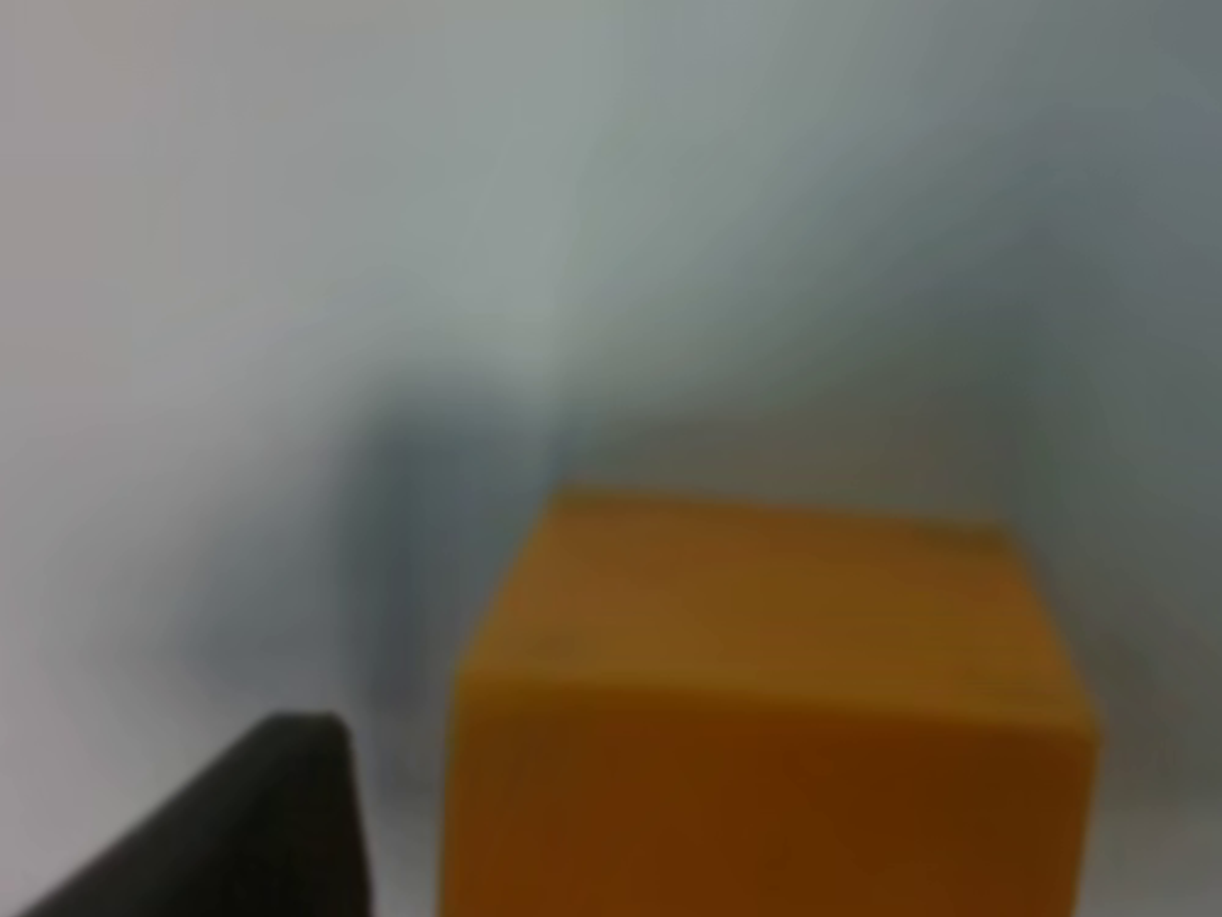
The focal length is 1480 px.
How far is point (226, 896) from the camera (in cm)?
9.4
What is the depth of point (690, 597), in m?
0.107
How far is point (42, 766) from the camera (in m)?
0.133
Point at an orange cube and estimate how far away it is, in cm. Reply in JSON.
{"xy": [771, 739], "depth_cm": 9.2}
